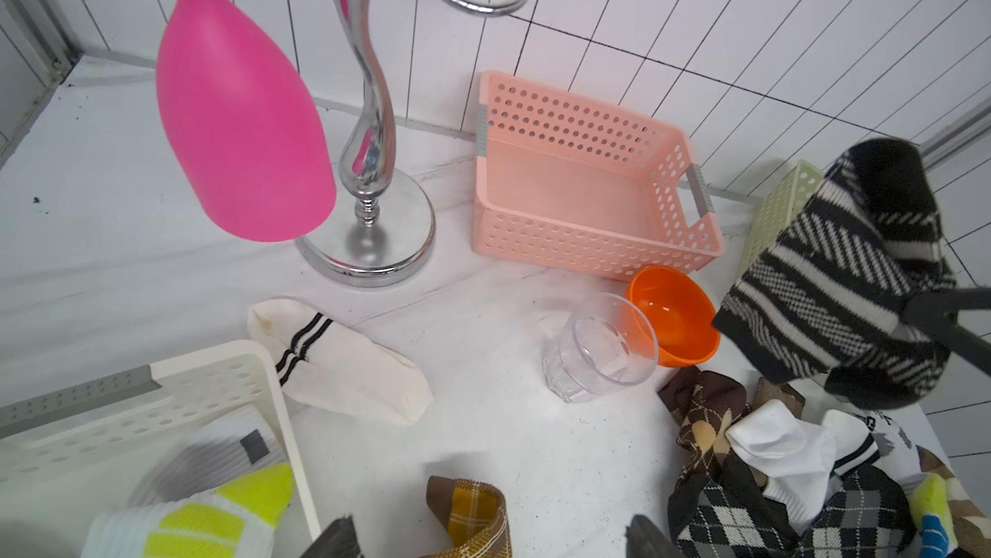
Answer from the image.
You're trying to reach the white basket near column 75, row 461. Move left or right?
Left

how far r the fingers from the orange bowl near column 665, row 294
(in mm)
414mm

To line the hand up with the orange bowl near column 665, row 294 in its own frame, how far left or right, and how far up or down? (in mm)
Right by 220mm / down by 85mm

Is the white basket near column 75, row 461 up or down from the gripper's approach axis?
Down

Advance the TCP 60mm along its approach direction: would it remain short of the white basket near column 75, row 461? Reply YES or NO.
YES

